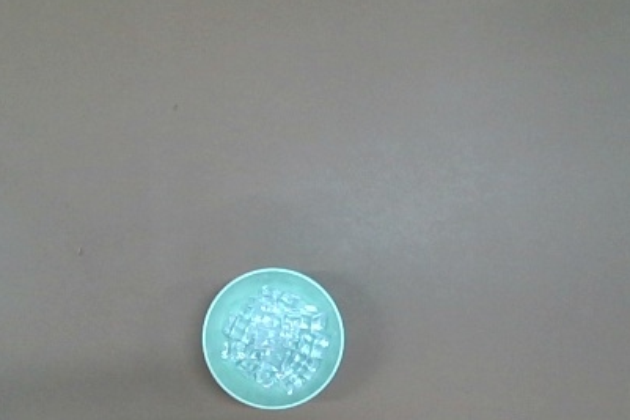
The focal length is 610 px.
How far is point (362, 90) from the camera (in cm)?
62.0
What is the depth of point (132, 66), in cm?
61.5
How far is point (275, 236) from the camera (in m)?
0.62
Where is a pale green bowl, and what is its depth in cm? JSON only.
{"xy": [239, 386], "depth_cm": 59.4}
